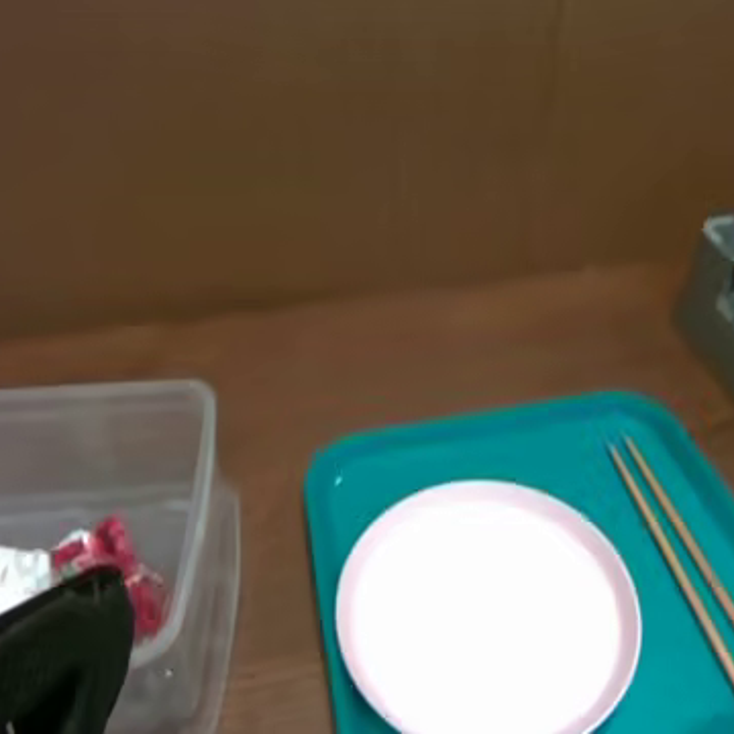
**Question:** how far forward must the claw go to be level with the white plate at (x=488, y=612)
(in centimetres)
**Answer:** 23.7 cm.

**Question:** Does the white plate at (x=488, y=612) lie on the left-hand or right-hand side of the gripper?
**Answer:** Right.

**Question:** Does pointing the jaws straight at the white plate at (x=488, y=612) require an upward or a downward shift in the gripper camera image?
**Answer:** Down.

